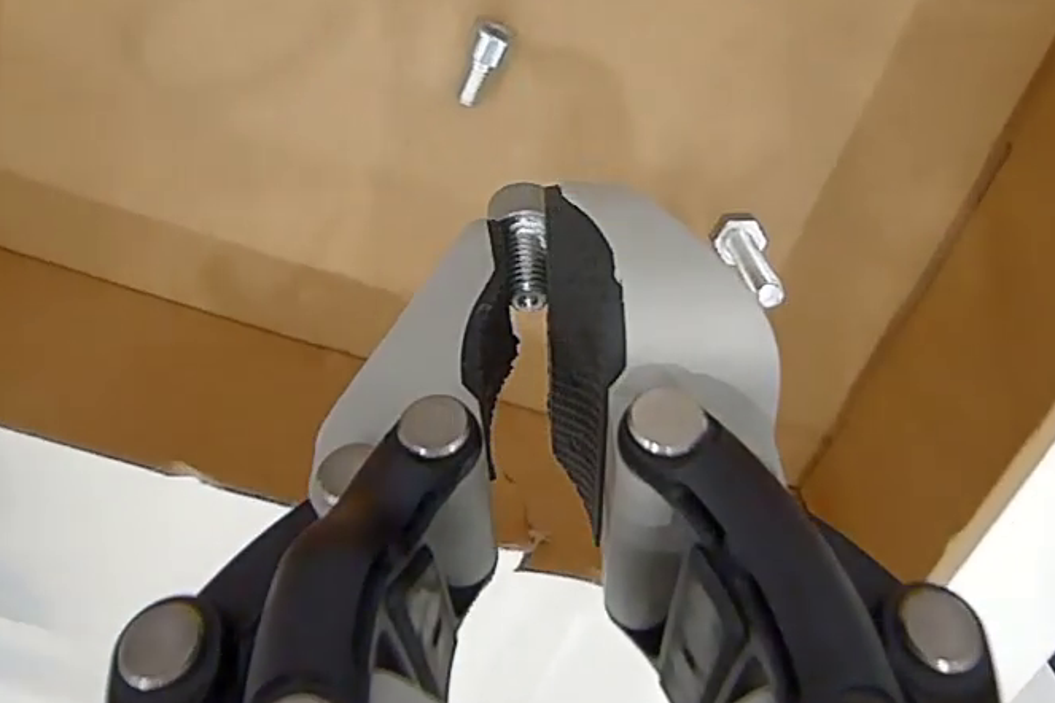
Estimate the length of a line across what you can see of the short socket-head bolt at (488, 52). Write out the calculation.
Physical size: about 2.2 cm
Endpoints: (476, 105), (496, 23)
Size in pixels = sqrt((496 - 476)^2 + (105 - 23)^2) = 84 px
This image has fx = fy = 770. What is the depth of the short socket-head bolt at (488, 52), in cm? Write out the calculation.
Depth = focal length * physical size / size in pixels = 770 * 2.2 / 84 = 20.2 cm
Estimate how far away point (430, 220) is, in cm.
21.8
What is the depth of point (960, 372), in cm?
19.8
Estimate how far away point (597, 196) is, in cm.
11.9
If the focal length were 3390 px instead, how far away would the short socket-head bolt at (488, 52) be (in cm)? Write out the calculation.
Depth = focal length * physical size / size in pixels = 3390 * 2.2 / 84 = 88.8 cm
